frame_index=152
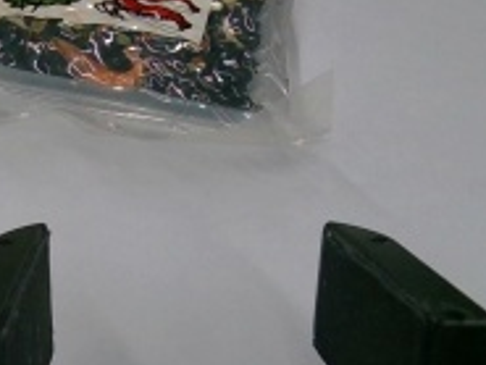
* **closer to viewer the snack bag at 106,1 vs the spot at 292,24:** snack bag at 106,1
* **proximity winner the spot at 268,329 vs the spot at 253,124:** spot at 268,329
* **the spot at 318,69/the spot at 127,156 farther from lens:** spot at 318,69
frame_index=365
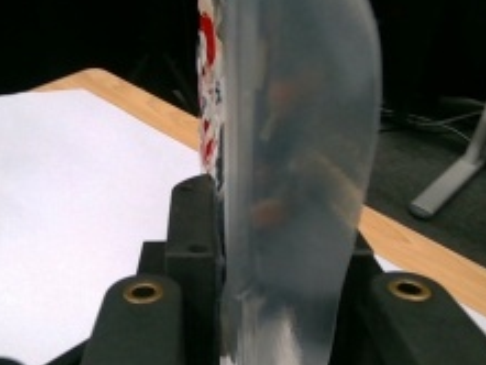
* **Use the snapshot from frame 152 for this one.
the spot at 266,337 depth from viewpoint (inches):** 6.0
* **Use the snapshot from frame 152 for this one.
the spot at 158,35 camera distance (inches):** 9.1
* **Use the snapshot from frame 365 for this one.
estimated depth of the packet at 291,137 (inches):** 2.4
